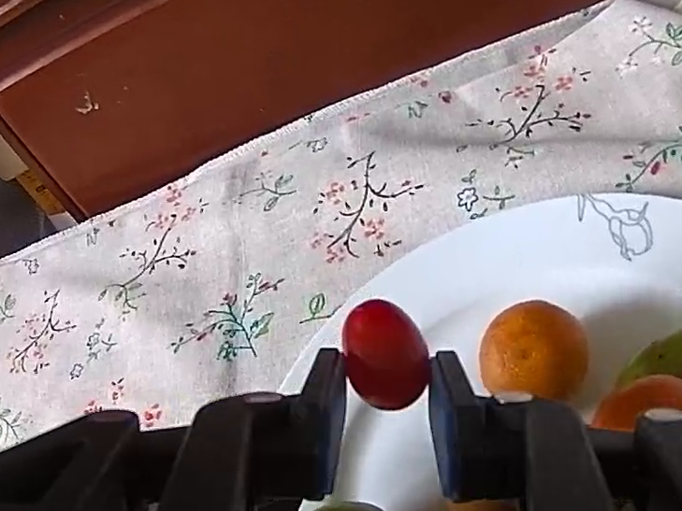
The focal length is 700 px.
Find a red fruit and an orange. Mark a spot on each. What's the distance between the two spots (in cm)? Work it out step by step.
Red fruit: at (384, 348), depth: about 13.9 cm
Orange: at (535, 348), depth: about 19.5 cm
Difference in the image plane: about 4.5 cm
Depth difference = 19.5 - 13.9 = 5.6 cm
Total distance = sqrt(difference in the image plane^2 + depth difference^2) = sqrt(4.5^2 + 5.6^2) = 7.2 cm
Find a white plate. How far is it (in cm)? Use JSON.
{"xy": [639, 268], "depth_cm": 22.5}
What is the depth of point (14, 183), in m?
0.582
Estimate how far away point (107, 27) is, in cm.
32.7
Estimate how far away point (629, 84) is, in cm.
29.7
